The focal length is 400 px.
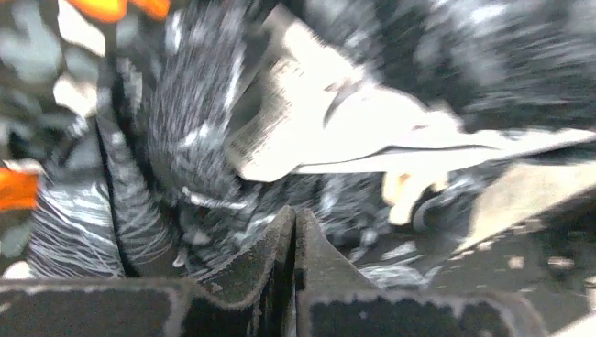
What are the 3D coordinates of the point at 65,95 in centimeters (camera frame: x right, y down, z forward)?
(-9.9, -3.1, 17.1)

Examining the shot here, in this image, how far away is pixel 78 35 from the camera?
174mm

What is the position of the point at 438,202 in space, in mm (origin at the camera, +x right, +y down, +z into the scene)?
(110, 27, 304)

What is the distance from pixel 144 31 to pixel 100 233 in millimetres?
95

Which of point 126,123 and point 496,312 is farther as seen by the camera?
point 126,123

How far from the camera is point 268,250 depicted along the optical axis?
9.9 cm

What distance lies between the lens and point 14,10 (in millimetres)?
170

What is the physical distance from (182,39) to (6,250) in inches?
4.83

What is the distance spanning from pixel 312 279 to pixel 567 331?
1.434 feet

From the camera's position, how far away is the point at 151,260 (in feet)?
0.639

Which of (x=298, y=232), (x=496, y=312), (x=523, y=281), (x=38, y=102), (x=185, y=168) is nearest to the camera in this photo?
(x=496, y=312)

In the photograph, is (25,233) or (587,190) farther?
(587,190)

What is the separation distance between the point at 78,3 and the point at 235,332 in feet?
0.606

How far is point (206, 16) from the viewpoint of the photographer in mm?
200

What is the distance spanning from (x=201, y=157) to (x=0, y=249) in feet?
0.310

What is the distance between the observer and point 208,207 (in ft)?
0.724

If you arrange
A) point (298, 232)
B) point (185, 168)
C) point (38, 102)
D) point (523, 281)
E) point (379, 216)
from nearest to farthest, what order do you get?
point (298, 232) → point (38, 102) → point (185, 168) → point (379, 216) → point (523, 281)

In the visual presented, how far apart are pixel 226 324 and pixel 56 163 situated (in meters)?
0.164

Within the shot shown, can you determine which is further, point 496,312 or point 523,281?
point 523,281

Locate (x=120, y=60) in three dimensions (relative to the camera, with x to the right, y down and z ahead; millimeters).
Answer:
(-80, -49, 182)

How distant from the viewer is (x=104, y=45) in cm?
17.8

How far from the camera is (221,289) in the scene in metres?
0.073

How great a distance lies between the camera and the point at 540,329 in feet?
0.105
